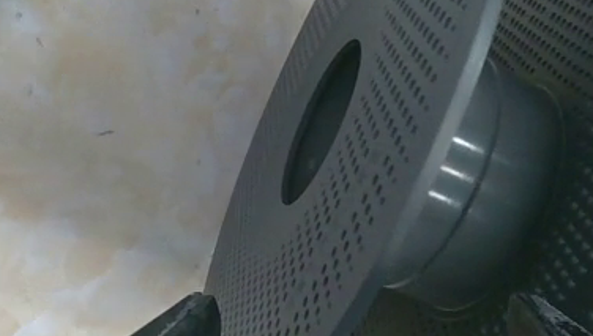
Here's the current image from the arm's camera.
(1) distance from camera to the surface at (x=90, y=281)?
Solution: I'd say 28.5 cm.
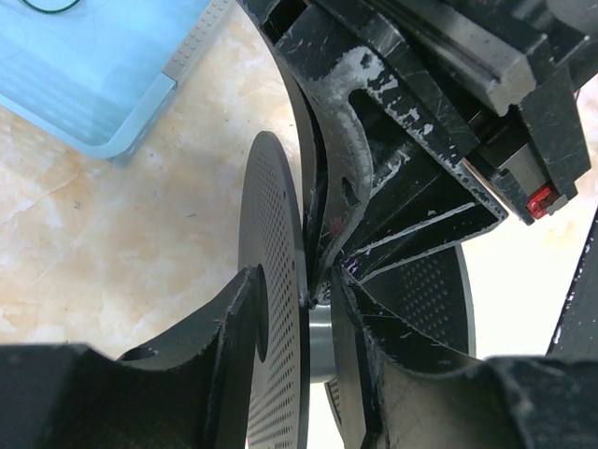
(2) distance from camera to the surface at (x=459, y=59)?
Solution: I'd say 6.3 cm.
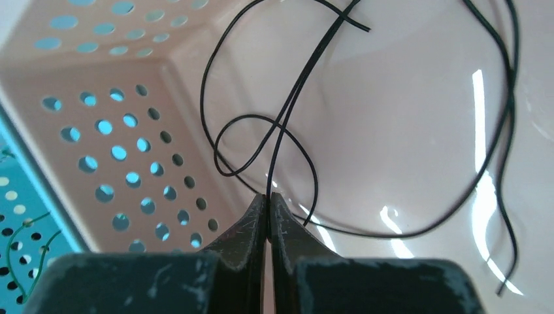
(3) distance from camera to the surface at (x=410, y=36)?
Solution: I'd say 12.1 cm.
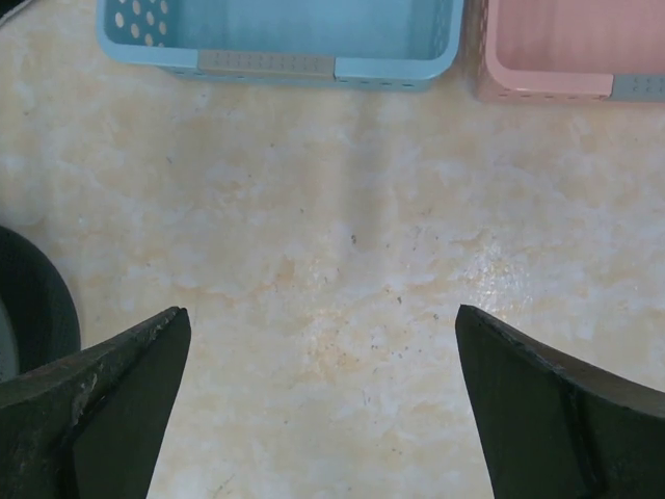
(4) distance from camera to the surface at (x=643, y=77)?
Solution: I'd say 22.8 cm.
